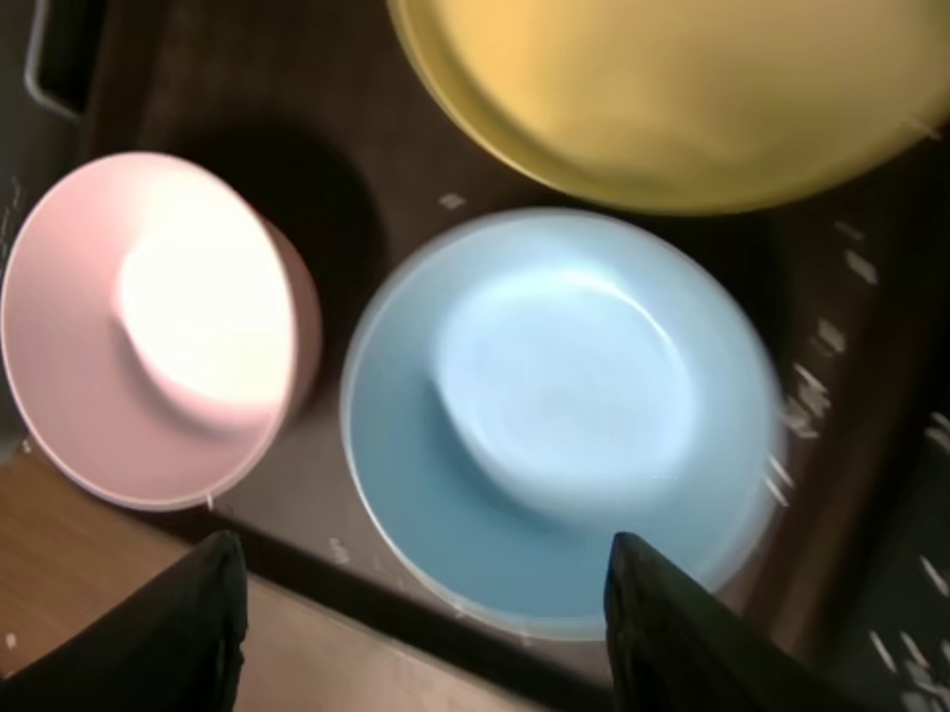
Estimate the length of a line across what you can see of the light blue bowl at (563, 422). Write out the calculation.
Actual span ≈ 12.2 cm
Opposite edges: (364, 503), (755, 335)
Apparent span = √((755 − 364)² + (503 − 335)²) = 426 px
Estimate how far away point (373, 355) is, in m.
0.20
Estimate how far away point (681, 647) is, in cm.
7.1
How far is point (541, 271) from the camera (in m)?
0.21
